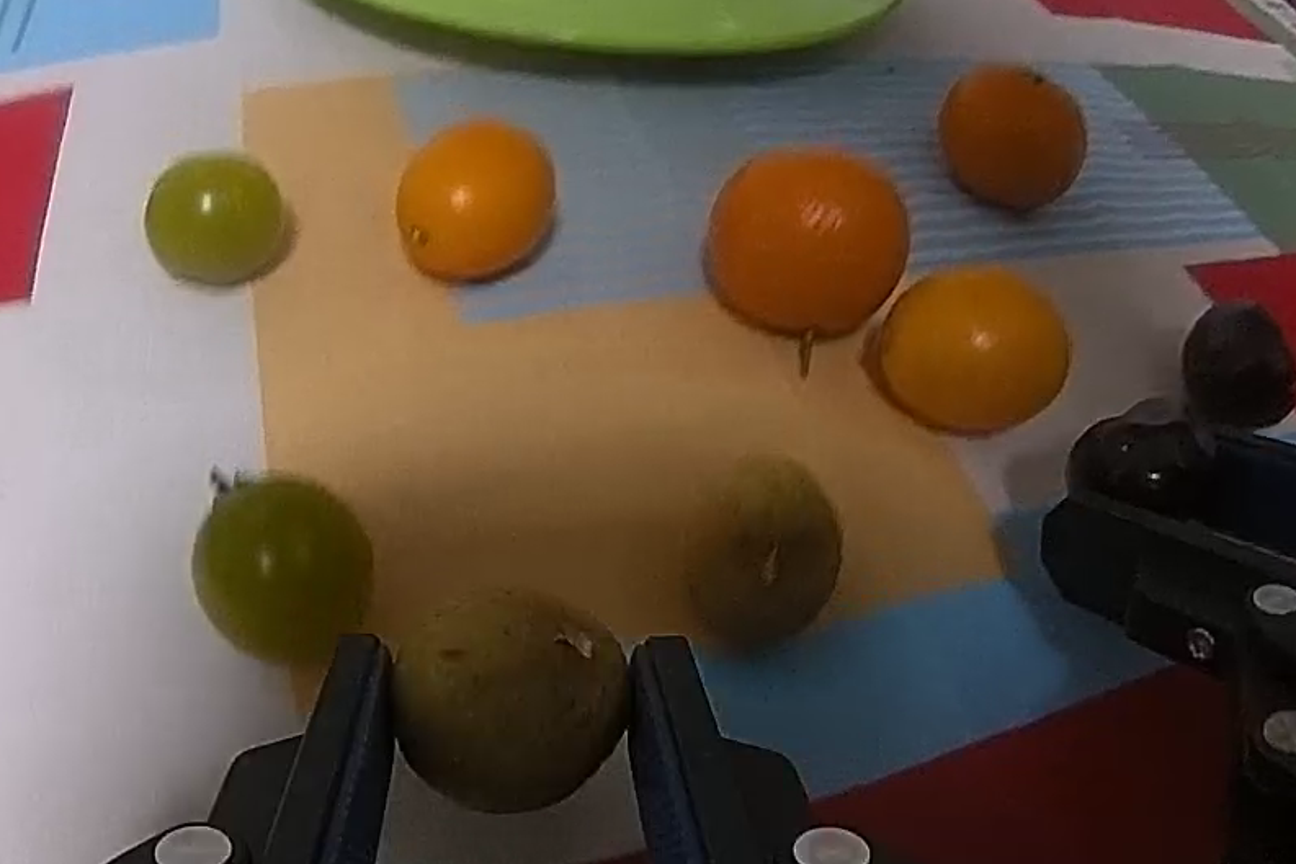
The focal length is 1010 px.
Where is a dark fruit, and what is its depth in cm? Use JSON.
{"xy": [1242, 381], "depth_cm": 18.0}
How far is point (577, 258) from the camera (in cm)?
21.6
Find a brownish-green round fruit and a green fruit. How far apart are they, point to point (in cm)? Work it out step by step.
Brownish-green round fruit: at (762, 543), depth ~ 14.3 cm
Green fruit: at (507, 690), depth ~ 10.2 cm
Offset in the image plane ~ 3.8 cm
Depth offset = 14.3 - 10.2 = 4.1 cm
Straight-line distance = sqrt(offset in the image plane**2 + depth offset**2) = sqrt(3.8**2 + 4.1**2) = 5.6 cm
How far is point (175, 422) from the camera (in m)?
0.181
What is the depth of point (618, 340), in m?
0.200
